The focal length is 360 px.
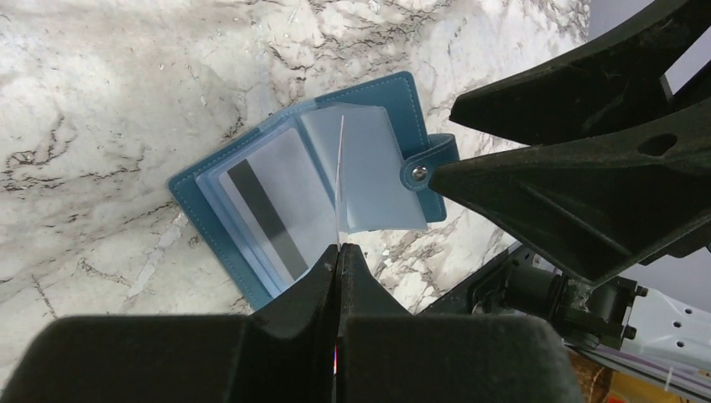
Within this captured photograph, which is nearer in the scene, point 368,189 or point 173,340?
point 173,340

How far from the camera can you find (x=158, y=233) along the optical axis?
0.183 m

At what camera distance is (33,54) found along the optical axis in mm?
140

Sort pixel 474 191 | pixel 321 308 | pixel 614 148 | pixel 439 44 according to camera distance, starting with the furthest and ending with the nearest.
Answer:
pixel 439 44 > pixel 474 191 > pixel 614 148 > pixel 321 308

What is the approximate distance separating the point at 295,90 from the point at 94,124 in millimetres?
108

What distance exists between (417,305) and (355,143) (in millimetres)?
214

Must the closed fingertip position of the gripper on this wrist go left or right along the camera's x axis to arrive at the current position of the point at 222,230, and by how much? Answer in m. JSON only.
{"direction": "left", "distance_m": 0.069}

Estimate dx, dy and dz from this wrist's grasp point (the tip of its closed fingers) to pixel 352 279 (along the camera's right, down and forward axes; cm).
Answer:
(0.6, 0.2, -4.7)

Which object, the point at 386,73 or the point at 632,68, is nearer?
the point at 632,68

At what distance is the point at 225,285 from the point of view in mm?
215

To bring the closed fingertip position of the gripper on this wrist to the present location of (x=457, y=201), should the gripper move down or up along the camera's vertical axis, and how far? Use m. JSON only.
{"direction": "up", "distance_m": 0.021}

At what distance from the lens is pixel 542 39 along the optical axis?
45.7 centimetres

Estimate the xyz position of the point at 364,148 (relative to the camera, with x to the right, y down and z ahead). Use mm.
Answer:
(3, -33, 208)

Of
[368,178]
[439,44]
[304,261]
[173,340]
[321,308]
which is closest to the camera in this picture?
[173,340]

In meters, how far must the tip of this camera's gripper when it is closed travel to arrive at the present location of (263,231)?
0.082

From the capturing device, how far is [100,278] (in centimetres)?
16.9

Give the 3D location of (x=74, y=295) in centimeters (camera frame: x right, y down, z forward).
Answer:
(-12.9, 4.1, 16.3)

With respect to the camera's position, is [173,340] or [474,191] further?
[474,191]

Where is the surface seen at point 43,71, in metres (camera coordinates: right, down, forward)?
(-0.125, -0.053, 0.142)

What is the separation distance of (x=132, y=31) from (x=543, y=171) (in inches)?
7.20

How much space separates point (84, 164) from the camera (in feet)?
0.514

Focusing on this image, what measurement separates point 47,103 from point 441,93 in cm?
27.9

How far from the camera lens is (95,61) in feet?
0.502

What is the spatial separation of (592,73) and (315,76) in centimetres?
15.2

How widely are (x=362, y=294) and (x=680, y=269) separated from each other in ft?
2.465

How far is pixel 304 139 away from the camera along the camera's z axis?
0.721ft

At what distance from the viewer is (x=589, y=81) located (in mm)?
165
